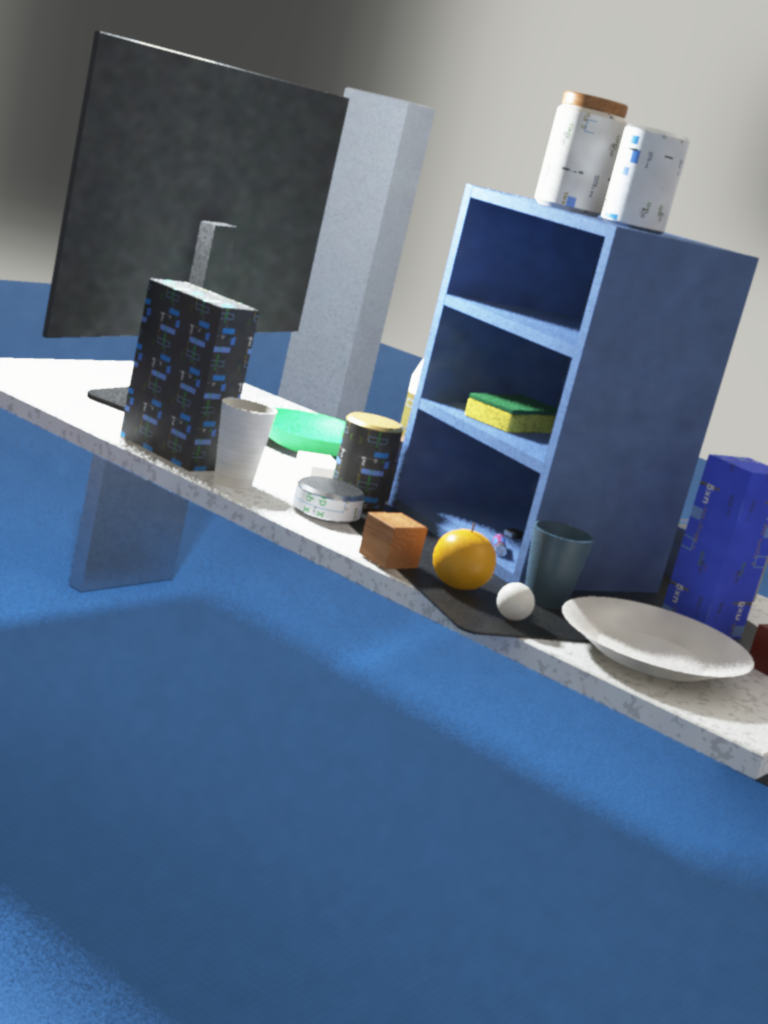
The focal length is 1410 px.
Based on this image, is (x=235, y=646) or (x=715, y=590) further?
(x=235, y=646)

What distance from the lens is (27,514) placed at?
342.6 centimetres

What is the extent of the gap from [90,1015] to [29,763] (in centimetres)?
62.8

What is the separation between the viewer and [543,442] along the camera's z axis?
67.14 inches

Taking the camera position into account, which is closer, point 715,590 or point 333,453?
point 715,590

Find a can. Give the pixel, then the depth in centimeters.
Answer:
[368, 456], 176.4 centimeters

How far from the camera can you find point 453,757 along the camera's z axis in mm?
2655

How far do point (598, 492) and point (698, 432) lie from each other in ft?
0.51

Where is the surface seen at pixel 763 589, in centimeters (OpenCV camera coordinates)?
(118.1, 24.1, 439.7)

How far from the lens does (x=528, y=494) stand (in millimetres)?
1948

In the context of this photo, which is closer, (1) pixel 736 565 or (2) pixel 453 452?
(1) pixel 736 565

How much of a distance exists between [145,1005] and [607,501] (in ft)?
2.75

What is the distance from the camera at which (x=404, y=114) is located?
337.1cm

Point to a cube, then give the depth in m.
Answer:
(392, 540), 1.563 m

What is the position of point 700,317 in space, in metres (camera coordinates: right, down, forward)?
(0.363, -0.223, 1.620)

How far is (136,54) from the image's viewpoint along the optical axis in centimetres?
176.6

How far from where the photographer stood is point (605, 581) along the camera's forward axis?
5.540ft

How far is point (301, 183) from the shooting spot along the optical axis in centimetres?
219.2

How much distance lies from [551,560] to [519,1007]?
0.72 metres
